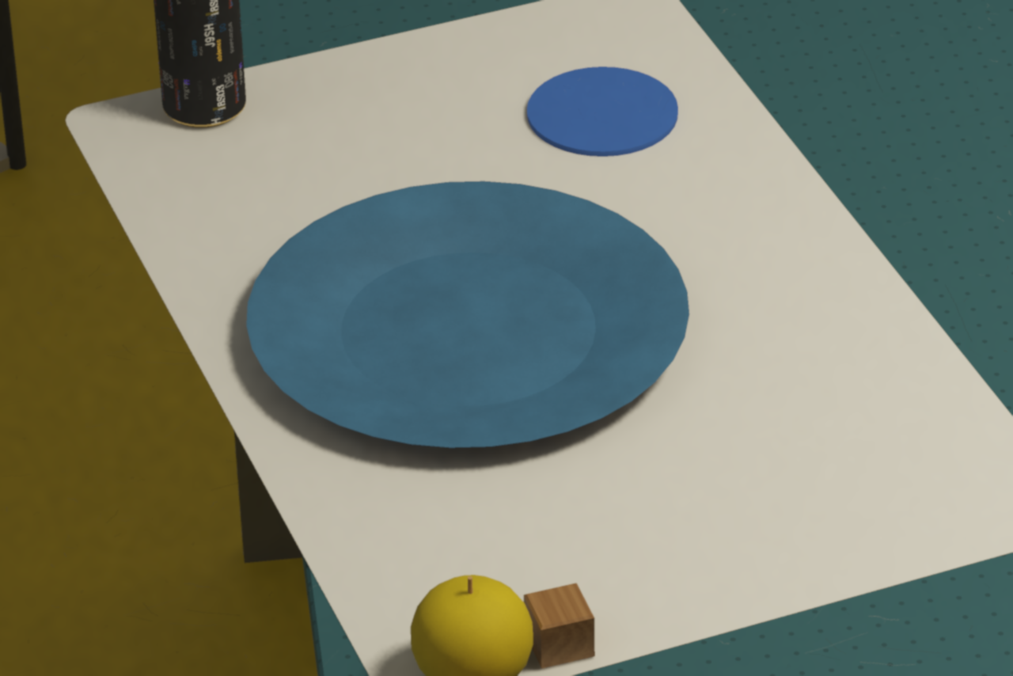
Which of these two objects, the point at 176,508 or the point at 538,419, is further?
the point at 176,508

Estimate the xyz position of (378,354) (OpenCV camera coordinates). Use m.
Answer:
(-0.074, 0.009, 2.340)

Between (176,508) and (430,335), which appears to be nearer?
(430,335)

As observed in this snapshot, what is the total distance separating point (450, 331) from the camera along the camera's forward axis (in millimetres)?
2357

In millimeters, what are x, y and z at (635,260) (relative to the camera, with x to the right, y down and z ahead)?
(76, -46, 2392)

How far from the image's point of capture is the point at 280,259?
2394mm

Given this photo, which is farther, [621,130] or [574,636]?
[621,130]

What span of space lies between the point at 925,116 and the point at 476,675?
0.618 metres

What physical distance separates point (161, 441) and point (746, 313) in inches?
52.57

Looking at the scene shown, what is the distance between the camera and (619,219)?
2.419 m

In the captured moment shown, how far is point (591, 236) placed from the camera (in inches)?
95.04

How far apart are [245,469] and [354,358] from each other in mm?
1101

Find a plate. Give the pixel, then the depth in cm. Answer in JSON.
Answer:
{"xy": [468, 313], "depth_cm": 237.0}

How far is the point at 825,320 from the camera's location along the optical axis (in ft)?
7.758

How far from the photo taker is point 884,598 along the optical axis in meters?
2.168

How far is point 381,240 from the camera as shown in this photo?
7.936 ft

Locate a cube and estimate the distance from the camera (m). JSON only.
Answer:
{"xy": [561, 625], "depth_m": 2.112}

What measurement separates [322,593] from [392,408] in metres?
0.151

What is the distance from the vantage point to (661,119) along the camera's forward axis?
252.8cm
